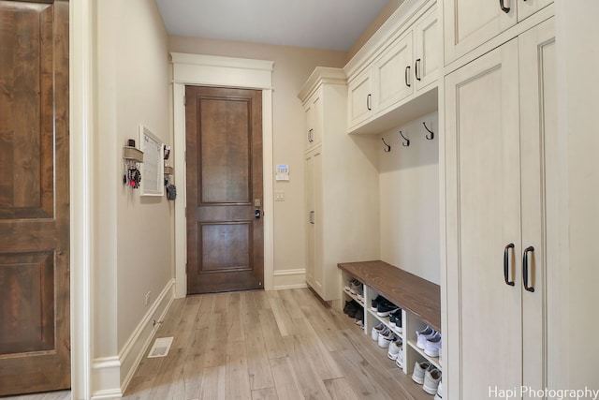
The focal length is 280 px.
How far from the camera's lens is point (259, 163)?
3.43 metres

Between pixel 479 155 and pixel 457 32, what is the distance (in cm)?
54

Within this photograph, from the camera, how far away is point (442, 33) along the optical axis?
126 centimetres

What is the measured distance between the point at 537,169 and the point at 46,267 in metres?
2.35

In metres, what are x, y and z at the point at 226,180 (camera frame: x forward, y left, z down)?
(3.36, 0.87, -0.23)

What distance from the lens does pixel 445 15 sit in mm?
1242

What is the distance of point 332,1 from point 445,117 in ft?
7.02

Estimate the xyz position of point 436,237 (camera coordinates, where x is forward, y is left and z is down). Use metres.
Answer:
(2.13, -1.03, 0.28)

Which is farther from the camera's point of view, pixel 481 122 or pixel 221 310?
pixel 221 310

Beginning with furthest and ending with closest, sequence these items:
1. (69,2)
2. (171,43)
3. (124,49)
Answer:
(171,43), (124,49), (69,2)

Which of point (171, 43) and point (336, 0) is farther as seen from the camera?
point (171, 43)

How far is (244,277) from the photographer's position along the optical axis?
3412 millimetres

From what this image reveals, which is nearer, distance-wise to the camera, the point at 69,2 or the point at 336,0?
the point at 69,2

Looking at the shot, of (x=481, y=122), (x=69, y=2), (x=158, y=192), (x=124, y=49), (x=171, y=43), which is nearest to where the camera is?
(x=481, y=122)

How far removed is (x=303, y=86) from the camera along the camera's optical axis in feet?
10.7

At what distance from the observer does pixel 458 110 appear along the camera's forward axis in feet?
3.88

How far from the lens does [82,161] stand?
1572 millimetres

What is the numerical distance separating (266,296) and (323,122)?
200 cm

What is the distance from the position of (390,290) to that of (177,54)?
3280mm

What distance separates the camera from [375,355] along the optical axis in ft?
6.52

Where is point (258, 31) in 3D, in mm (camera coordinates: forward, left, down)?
(3191, 457, -1893)

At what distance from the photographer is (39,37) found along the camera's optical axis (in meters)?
1.62

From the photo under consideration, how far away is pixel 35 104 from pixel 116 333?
1.39 m
